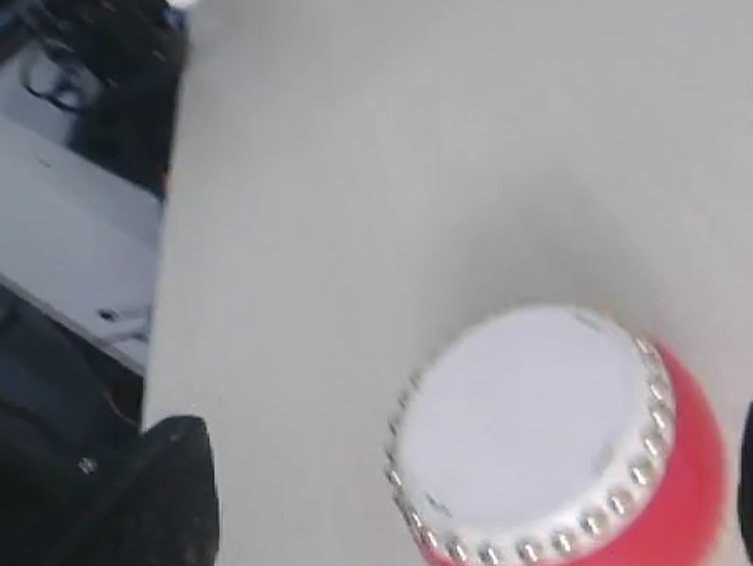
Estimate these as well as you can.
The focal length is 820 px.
**Question:** is the gripper right of the red drum seen at column 542, row 455
True or false?
**Answer:** False

**Question:** How far forward of the tool tip is the red drum seen at column 542, row 455, along the tool axis? Measure in mm. Tell me briefly.
**Answer:** Around 159 millimetres to go.

